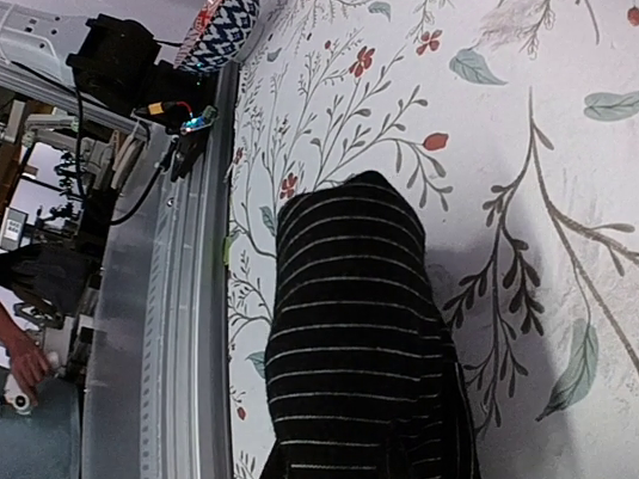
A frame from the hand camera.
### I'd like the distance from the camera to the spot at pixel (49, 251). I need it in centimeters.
247.0 centimeters

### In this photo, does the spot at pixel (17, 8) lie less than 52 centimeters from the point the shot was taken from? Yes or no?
yes

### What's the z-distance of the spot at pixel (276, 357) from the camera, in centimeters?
8.4 centimeters

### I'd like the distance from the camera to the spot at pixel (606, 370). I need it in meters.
0.075 meters

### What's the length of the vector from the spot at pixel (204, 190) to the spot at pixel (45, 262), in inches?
108.9 inches

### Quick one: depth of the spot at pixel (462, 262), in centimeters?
11.9 centimeters

